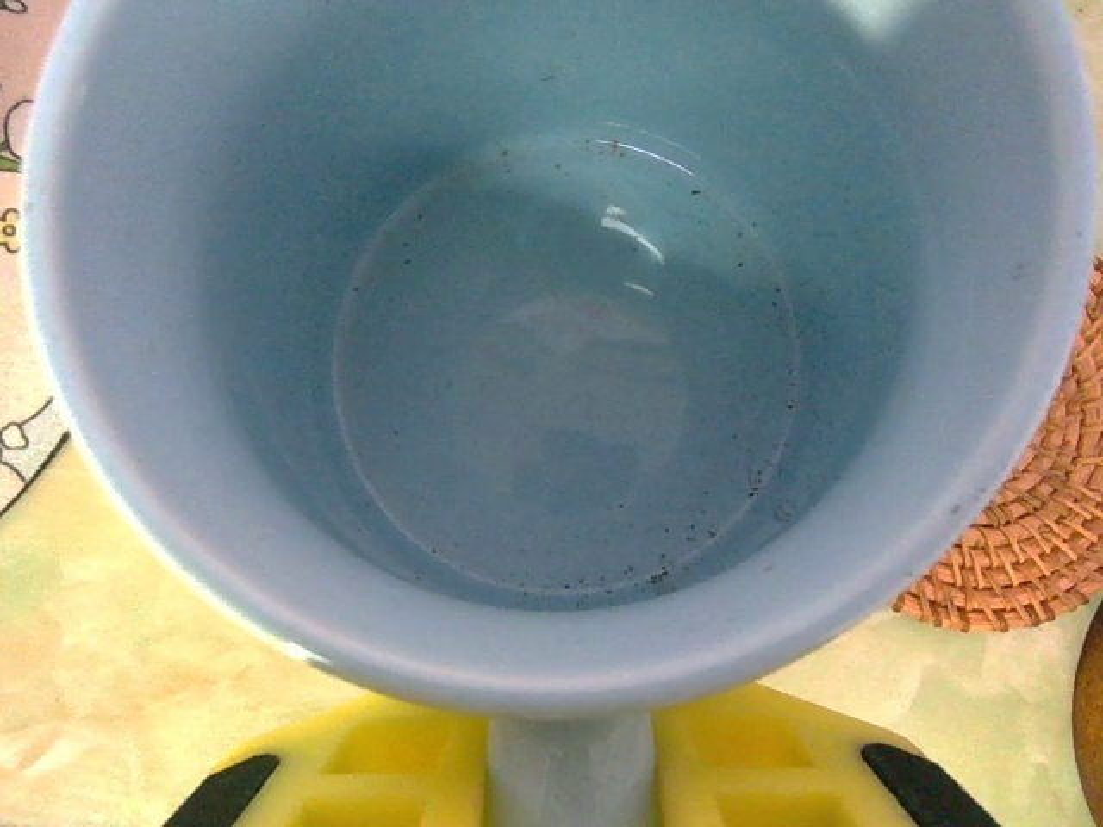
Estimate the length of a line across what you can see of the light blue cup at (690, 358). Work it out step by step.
True size ≈ 7.9 cm
Edge pixels: (49, 358), (1064, 358)
Apparent size = 1064 - 49 = 1015 px
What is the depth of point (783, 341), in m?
0.12
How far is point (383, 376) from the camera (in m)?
0.12
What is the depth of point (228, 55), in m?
0.07
